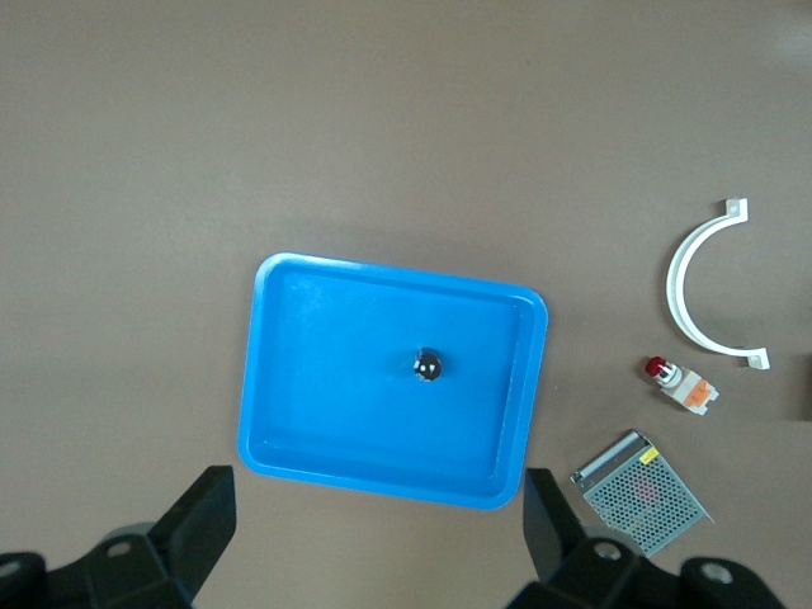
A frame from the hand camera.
* **blue tray visible:** Yes
